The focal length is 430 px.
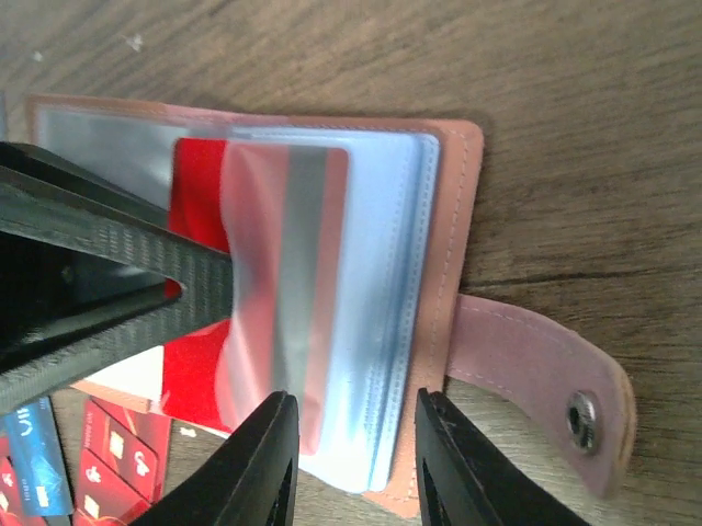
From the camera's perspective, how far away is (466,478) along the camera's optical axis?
6.1 centimetres

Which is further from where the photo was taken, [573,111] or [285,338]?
[285,338]

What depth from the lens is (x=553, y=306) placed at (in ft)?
0.317

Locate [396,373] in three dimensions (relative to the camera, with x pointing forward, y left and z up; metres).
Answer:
(0.109, -0.012, -0.028)

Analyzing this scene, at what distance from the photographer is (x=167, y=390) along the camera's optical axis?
0.466 ft

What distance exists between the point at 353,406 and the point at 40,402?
19.9cm

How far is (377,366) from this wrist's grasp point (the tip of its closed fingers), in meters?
0.017

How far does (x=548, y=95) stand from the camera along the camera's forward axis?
9.4cm

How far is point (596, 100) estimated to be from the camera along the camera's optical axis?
0.292 ft

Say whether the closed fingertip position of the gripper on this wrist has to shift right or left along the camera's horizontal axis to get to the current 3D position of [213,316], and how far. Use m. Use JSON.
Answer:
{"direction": "left", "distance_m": 0.038}

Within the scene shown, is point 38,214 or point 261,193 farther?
point 261,193

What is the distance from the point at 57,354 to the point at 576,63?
5.26 inches

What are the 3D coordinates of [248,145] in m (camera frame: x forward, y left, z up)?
(0.118, 0.028, 0.032)

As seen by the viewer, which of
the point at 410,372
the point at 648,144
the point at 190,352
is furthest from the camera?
the point at 190,352

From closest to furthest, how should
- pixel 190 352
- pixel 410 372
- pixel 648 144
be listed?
1. pixel 648 144
2. pixel 410 372
3. pixel 190 352

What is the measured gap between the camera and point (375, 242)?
0.106m

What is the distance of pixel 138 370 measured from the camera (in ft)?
0.516

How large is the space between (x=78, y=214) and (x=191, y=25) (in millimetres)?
89

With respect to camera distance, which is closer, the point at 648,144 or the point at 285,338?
the point at 648,144

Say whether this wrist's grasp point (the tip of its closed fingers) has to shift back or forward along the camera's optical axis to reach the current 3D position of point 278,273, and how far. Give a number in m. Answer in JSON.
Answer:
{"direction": "forward", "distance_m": 0.022}

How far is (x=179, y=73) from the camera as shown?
15.2 cm

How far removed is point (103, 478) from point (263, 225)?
0.541 ft

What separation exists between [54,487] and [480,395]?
0.766ft

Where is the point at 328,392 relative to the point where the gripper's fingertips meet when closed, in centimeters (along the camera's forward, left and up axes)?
(2.0, 0.7, 0.0)

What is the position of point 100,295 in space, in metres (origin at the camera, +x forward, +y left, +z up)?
(0.134, 0.079, -0.010)

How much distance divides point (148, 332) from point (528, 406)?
93mm

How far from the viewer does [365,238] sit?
106mm
